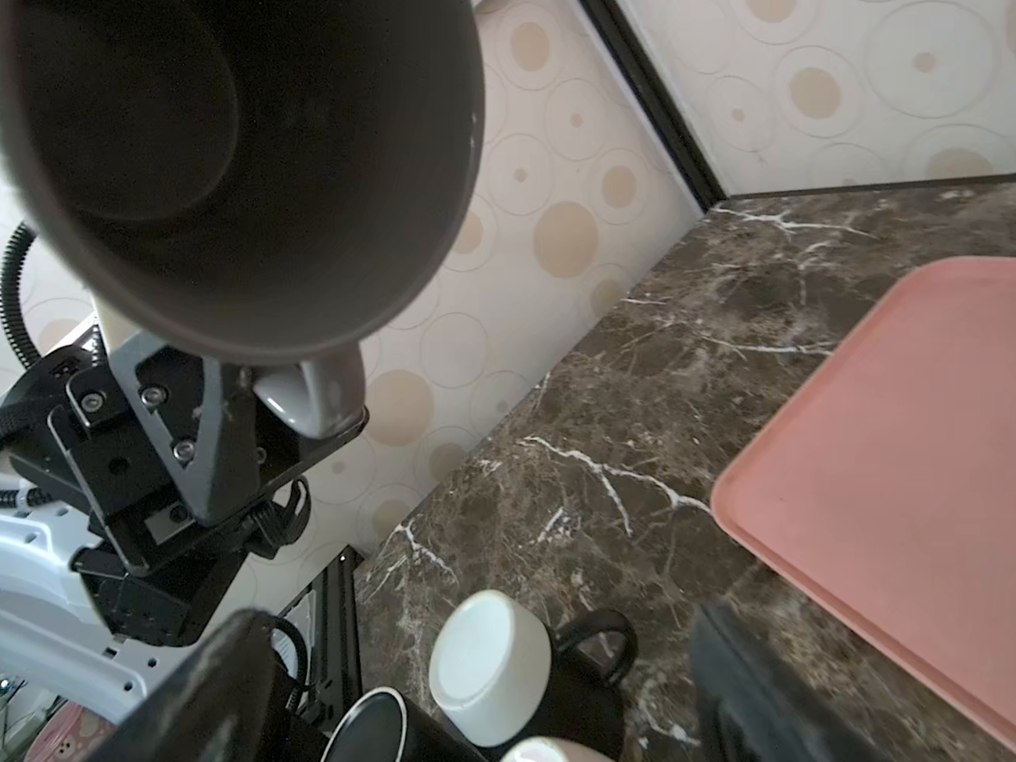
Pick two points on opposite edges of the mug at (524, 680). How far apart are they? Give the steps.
True size ~ 12.5 cm
Endpoints: (429, 666), (620, 695)
Apparent size = sqrt((620 - 429)**2 + (695 - 666)**2) = 193 px
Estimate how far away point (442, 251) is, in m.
0.108
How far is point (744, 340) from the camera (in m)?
0.511
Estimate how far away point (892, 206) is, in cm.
50.8
